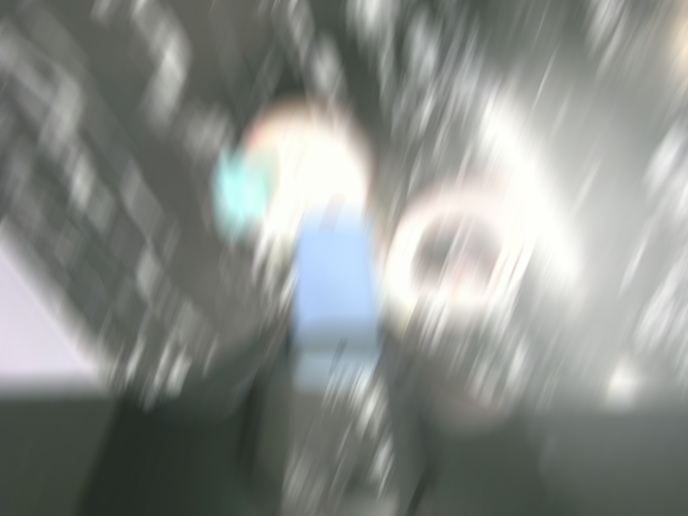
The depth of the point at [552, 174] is 0.309m.
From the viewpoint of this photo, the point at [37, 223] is 0.389m away.
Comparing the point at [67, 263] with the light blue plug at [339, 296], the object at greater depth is the point at [67, 263].
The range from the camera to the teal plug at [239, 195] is 0.272m.
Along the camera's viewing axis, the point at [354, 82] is 0.308m out.
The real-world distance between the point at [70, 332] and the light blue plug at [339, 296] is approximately 0.417m.
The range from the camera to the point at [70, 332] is 0.427m.
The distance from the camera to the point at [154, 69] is 0.326m.
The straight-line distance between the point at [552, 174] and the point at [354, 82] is 0.162m.
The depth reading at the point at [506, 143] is 0.307m.
